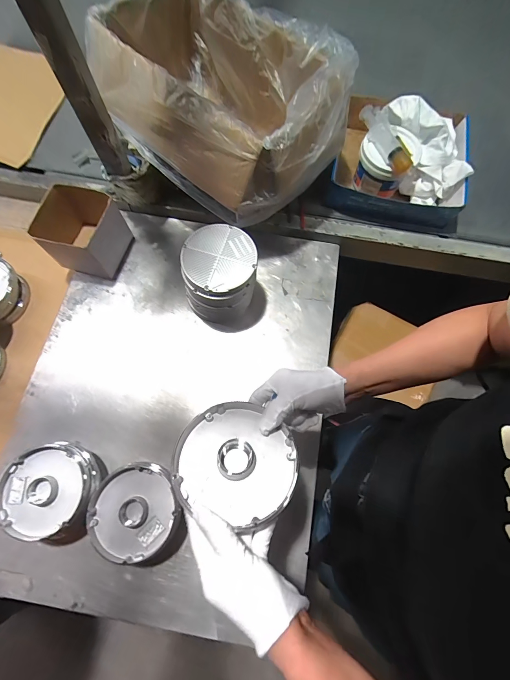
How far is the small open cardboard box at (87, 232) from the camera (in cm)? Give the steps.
Edges: (38, 208), (128, 250)
True size ~ 22.1 cm
Size in the image = sqrt((128 - 38)**2 + (250 - 208)**2) = 99 px
Focal length ~ 300 px
Depth = focal length * true size / size in the image = 300 * 22.1 / 99 = 67.0 cm
